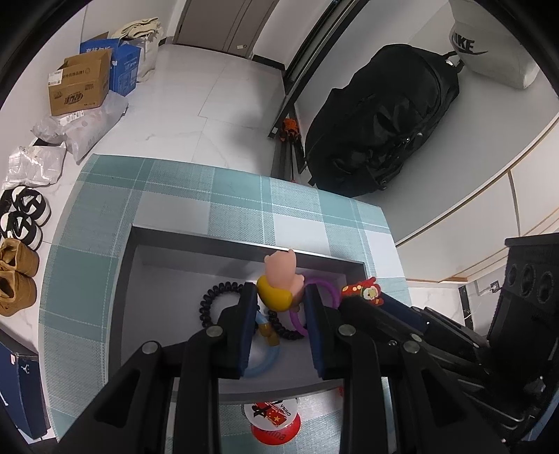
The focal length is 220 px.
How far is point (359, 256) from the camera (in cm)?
26.8
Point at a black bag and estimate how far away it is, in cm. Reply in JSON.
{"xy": [369, 125], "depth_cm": 35.8}
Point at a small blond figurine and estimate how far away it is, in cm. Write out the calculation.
Position in the image: (280, 287)
Edge pixels: (279, 250), (281, 311)
Apparent span = √((281 - 279)² + (311 - 250)²) = 61 px
True span ≈ 3.2 cm
Distance from the camera = focal length · true span / apparent span = 220 · 3.2 / 61 = 11.5 cm
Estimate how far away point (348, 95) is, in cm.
40.9
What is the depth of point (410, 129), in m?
0.318
